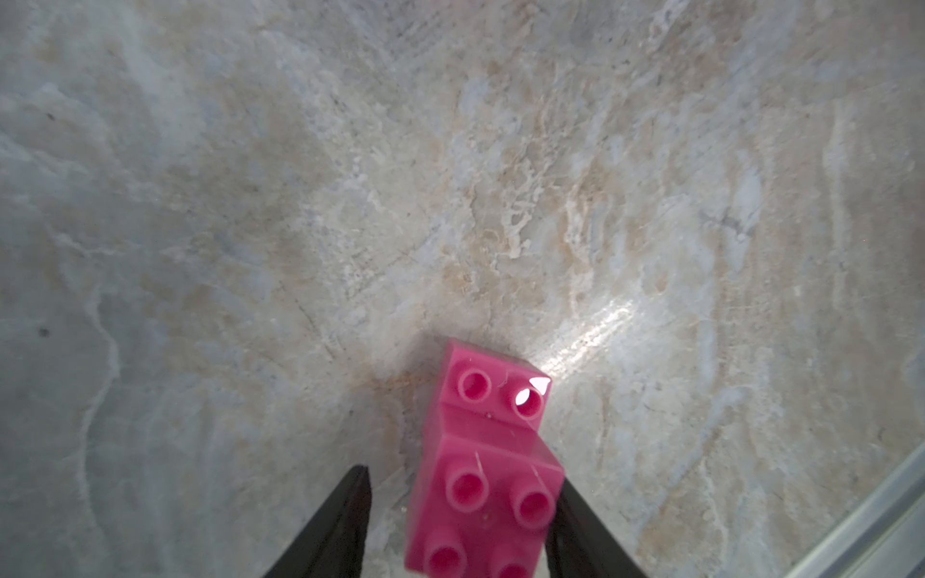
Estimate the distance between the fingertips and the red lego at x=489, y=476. around 2.5 cm
